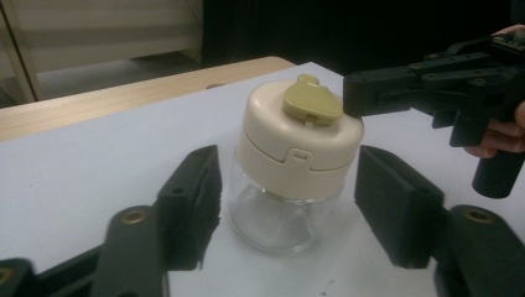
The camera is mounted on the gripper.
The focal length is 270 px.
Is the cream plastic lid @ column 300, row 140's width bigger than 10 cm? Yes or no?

no

